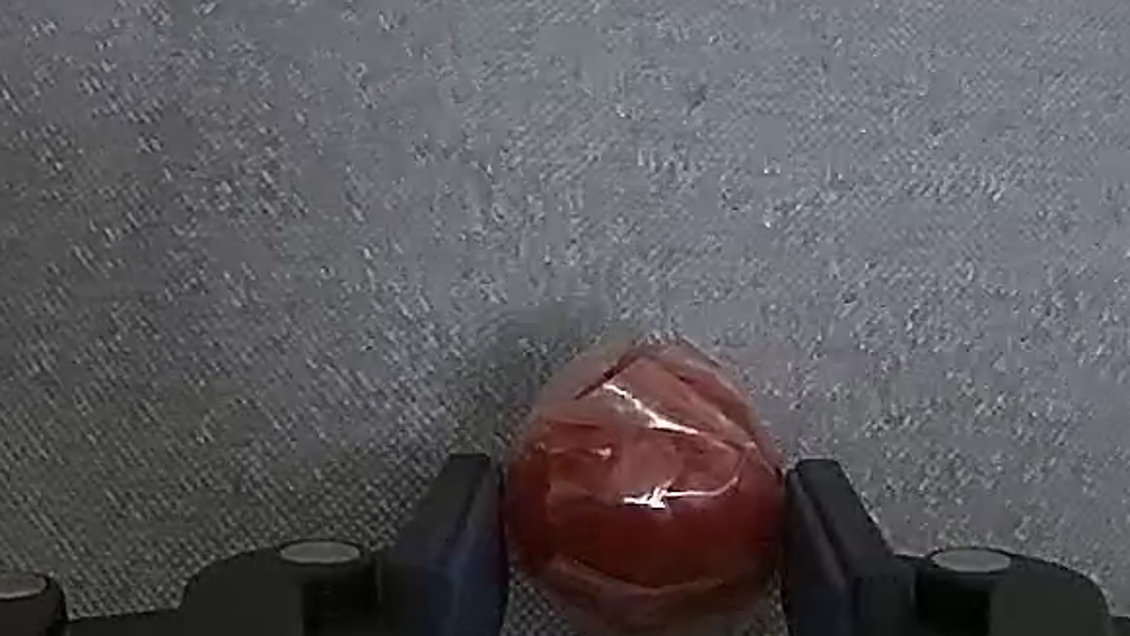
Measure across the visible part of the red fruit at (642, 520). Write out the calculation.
Physical span ≈ 3.1 cm
Edges: (642, 341), (642, 633)
Apparent span = 633 - 341 = 292 px
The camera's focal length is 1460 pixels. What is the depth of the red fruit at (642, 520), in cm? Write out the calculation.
Distance from the camera = focal length * physical span / apparent span = 1460 * 3.1 / 292 = 15.5 cm
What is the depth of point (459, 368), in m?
0.18
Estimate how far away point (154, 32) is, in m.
0.19
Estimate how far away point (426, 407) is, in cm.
17.7
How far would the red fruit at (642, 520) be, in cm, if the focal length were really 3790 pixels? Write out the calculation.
Distance from the camera = focal length * physical span / apparent span = 3790 * 3.1 / 292 = 40.2 cm
